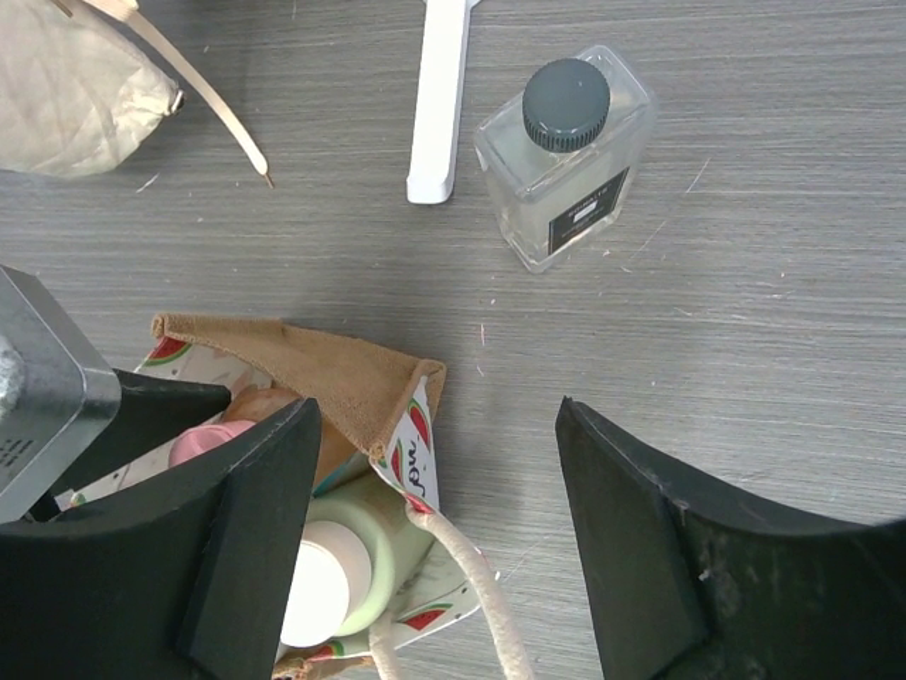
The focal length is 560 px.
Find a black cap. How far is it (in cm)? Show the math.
Location: (568, 95)
Edge pixels: (566, 58), (566, 152)
Span in pixels = 152 - 58 = 94 px
Physical span ≈ 3.7 cm
Distance = focal length · physical span / span in pixels = 560 · 3.7 / 94 = 22.0 cm
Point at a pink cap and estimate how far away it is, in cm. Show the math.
Location: (205, 435)
Edge pixels: (170, 453), (242, 420)
Span in pixels = √((242 - 170)² + (453 - 420)²) = 79 px
Physical span ≈ 3.1 cm
Distance = focal length · physical span / span in pixels = 560 · 3.1 / 79 = 22.0 cm
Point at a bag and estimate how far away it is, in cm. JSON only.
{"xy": [375, 393], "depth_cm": 31.5}
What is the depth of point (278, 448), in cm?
11.5
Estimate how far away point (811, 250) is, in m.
0.368
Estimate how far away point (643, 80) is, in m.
0.396
